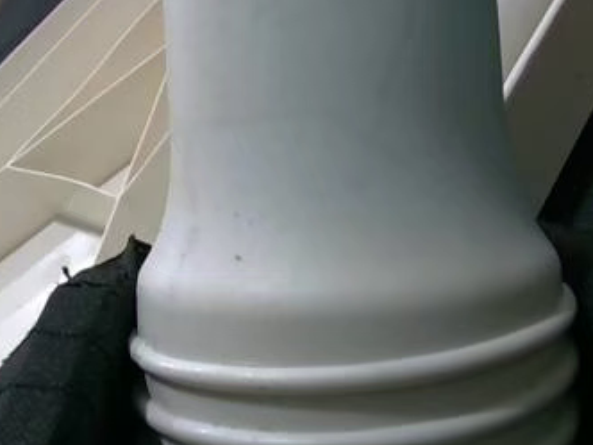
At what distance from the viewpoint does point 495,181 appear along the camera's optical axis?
7.4 cm

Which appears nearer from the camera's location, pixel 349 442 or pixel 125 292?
pixel 349 442

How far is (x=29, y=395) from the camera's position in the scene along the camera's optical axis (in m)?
0.07

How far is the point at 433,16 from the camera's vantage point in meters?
0.07

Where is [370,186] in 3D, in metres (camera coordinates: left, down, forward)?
(-0.007, -0.003, 0.068)

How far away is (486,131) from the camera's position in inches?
2.89

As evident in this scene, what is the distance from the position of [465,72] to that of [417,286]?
0.073ft

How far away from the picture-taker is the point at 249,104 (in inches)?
2.74

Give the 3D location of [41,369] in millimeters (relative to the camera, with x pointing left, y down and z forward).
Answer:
(25, 14, 71)

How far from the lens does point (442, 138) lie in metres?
0.07

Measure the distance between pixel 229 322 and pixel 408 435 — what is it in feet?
0.06

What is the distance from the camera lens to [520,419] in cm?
6.5

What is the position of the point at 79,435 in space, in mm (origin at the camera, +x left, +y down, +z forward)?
(20, 19, 67)

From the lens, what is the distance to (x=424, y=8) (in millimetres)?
68

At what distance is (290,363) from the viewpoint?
0.214ft

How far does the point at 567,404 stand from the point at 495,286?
1.5 centimetres

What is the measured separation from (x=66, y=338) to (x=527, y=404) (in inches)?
1.79
